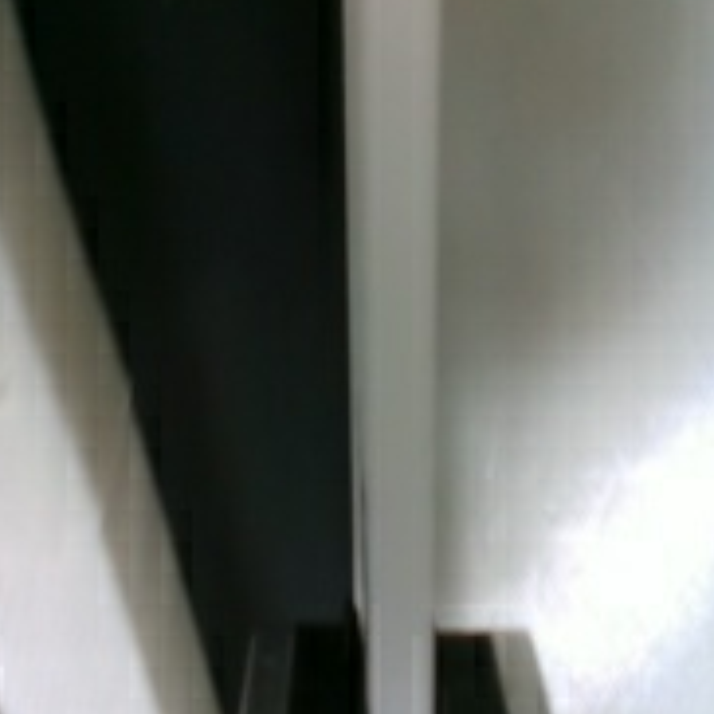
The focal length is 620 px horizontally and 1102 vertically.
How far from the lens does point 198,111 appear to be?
105 millimetres

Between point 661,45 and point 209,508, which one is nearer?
point 661,45

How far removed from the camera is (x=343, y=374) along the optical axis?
0.391 feet

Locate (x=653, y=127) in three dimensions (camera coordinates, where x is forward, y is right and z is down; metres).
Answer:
(0.099, 0.047, -0.020)

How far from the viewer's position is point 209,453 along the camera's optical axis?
0.386 feet

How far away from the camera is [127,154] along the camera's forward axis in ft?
0.34

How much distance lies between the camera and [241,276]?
0.367ft

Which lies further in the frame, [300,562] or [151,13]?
[300,562]

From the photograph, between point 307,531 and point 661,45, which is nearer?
point 661,45

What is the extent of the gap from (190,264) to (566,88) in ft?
0.21

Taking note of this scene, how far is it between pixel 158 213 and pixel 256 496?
35 mm

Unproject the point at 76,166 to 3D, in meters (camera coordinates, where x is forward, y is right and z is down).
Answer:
(0.104, -0.047, -0.018)

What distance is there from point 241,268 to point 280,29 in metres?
0.03

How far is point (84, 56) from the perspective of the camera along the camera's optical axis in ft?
0.33

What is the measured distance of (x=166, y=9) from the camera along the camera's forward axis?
3.98 inches

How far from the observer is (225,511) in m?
0.12

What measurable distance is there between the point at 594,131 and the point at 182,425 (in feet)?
0.25

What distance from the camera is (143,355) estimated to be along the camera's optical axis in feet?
0.37

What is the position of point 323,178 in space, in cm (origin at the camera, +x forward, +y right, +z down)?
(11.1, -0.6, -1.8)

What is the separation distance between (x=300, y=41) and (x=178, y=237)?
2.9 cm

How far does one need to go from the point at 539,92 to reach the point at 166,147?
0.201ft
